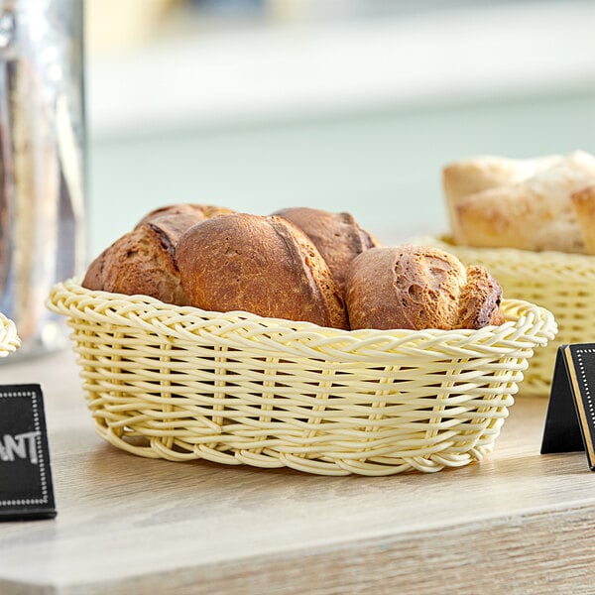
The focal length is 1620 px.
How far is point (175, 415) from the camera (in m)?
0.76
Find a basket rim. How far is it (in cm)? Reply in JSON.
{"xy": [288, 329], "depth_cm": 72.6}
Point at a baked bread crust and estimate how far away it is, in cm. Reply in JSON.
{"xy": [259, 271], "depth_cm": 75.3}
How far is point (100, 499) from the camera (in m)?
0.73
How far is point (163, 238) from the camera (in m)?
0.80
